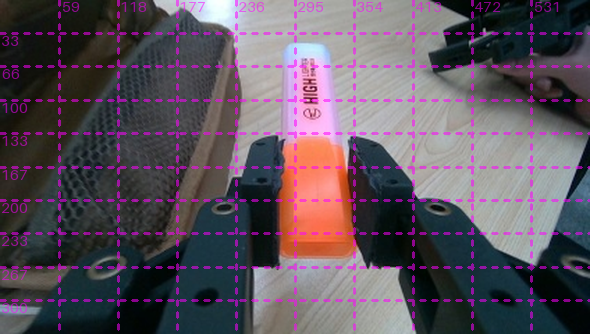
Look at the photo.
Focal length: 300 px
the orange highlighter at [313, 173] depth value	10.9 cm
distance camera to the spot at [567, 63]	28.5 cm
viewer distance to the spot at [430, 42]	38.6 cm
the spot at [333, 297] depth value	16.0 cm
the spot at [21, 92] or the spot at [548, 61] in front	the spot at [21, 92]
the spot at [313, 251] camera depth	9.5 cm
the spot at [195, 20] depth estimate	22.4 cm
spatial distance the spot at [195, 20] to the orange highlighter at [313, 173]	17.9 cm
